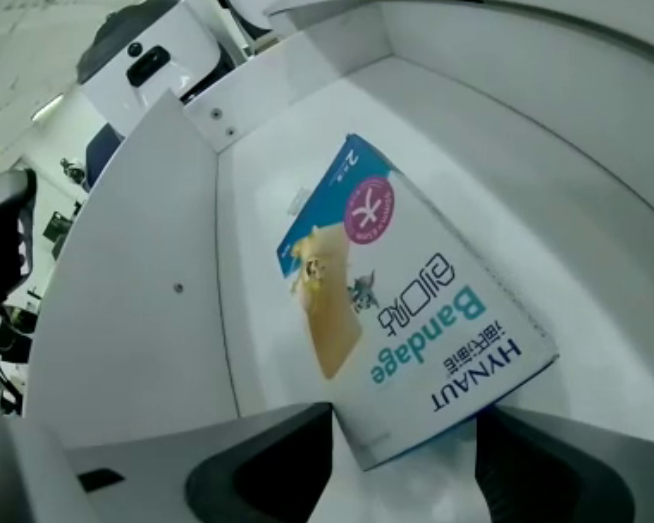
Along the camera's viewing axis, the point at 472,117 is 18 cm out.
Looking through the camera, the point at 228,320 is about 19 cm away.
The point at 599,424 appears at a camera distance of 6 cm.
